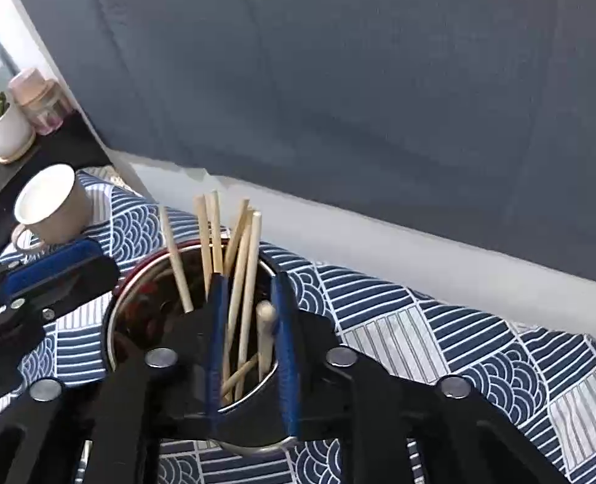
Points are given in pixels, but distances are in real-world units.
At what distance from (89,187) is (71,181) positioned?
0.09 meters

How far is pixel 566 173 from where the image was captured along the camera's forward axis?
0.744 ft

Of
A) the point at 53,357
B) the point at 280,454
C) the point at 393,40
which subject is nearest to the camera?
the point at 393,40

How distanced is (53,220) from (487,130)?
458 millimetres

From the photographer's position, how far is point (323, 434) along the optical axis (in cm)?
7.5

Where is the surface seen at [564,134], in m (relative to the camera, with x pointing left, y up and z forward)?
(-0.186, 0.063, 0.204)

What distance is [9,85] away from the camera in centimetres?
41.9

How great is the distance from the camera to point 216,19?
0.26 meters

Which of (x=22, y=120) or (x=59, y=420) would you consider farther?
(x=22, y=120)

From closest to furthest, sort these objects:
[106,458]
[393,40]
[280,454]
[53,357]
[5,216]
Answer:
[106,458] < [393,40] < [280,454] < [53,357] < [5,216]

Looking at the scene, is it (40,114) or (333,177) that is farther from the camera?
(40,114)

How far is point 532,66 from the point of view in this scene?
180 millimetres

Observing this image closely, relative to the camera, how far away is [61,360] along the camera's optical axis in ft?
1.12

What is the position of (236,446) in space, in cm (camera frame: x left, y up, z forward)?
(4.5, -17.3, 28.2)

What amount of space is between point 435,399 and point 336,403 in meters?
0.02

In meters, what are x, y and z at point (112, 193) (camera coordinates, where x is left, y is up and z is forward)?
(0.252, 0.063, 0.472)

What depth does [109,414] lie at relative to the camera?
6.2 cm

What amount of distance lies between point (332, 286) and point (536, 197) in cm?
20.1

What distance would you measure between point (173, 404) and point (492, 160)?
10.54 inches

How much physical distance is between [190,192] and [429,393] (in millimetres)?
500

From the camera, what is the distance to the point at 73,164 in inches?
20.95

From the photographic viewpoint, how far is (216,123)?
0.37 meters

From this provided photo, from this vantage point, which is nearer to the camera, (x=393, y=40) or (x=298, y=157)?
(x=393, y=40)
